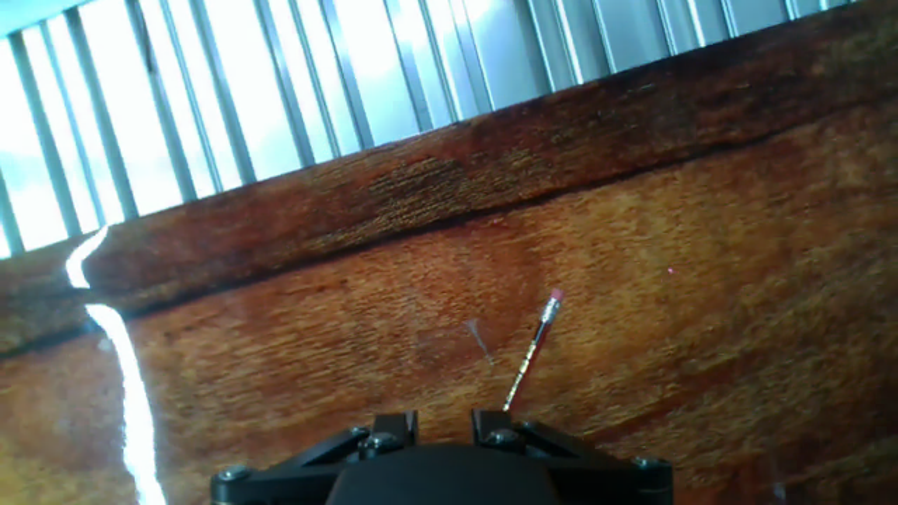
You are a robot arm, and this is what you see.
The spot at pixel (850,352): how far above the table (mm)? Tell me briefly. It's 0 mm up.
